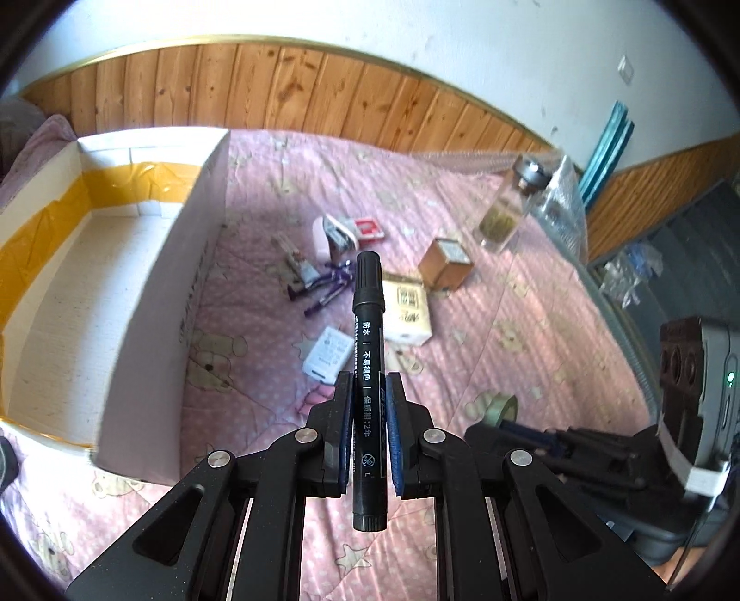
**Question:** Between the open white cardboard box near <152, 297> and the black marker near <368, 352>, how far is it?
[1] 0.039 m [2] 0.110 m [3] 0.066 m [4] 0.185 m
**Answer:** 2

**Question:** Which is the more distant of pixel <165, 320> and the open white cardboard box near <152, 297>?
[1] the open white cardboard box near <152, 297> [2] pixel <165, 320>
**Answer:** 2

**Question:** How far away from the viewer does the black marker near <368, 352> sit?
[1] 0.122 m [2] 0.066 m [3] 0.036 m
**Answer:** 1

**Question:** Q: distance between pixel <430, 186> and pixel <582, 170>?
[1] 0.250 m [2] 0.425 m [3] 0.723 m
**Answer:** 3

**Question:** Say the depth of pixel <430, 186>.
[1] 0.568 m [2] 0.851 m [3] 0.379 m [4] 1.275 m
**Answer:** 1

**Question:** How far does pixel <199, 150> sit from pixel <165, 320>?
[1] 0.438 m [2] 0.903 m [3] 0.212 m
**Answer:** 3

**Question:** Which is closest to the camera between pixel <543, 154> and pixel <165, 205>?
[1] pixel <543, 154> [2] pixel <165, 205>
**Answer:** 2

